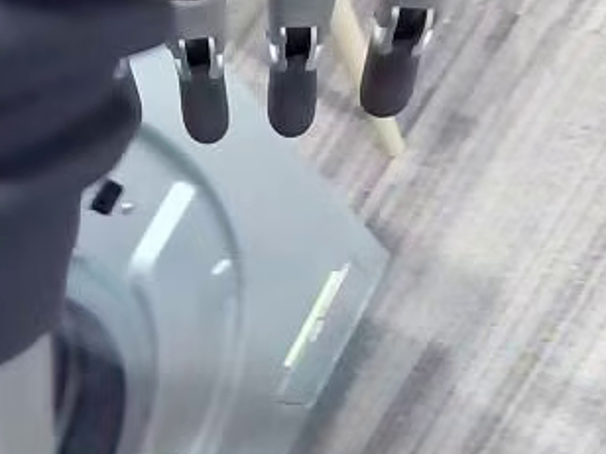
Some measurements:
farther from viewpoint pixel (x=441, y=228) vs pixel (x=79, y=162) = pixel (x=441, y=228)
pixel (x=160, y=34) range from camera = 6cm
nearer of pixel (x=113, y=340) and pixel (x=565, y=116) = pixel (x=113, y=340)
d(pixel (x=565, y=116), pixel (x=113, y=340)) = 53cm
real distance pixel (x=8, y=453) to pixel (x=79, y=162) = 4cm
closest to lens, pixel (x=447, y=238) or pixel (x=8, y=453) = pixel (x=8, y=453)
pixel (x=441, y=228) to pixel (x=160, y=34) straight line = 64cm
